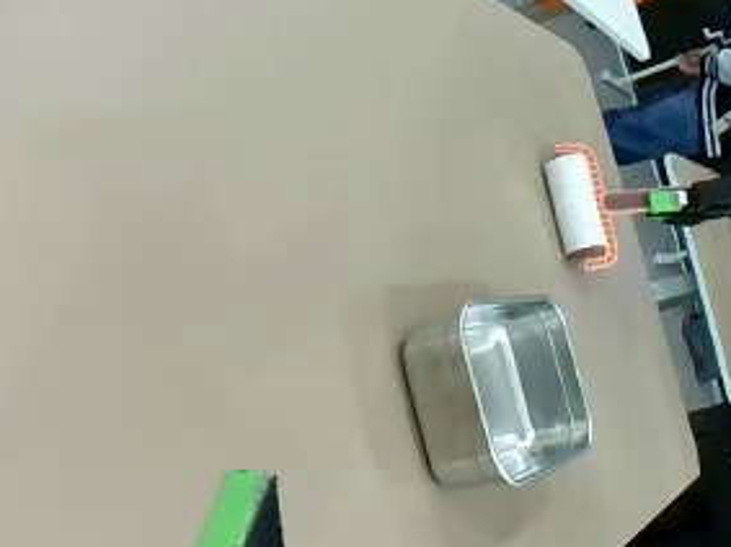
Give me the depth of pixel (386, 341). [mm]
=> roughly 617 mm
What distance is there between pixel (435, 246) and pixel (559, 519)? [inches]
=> roughly 9.9 in
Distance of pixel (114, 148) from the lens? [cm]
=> roughly 45.8 cm
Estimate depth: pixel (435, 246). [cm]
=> roughly 70.7 cm
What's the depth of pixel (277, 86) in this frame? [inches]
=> roughly 23.3 in
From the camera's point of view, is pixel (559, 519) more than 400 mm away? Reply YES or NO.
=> YES
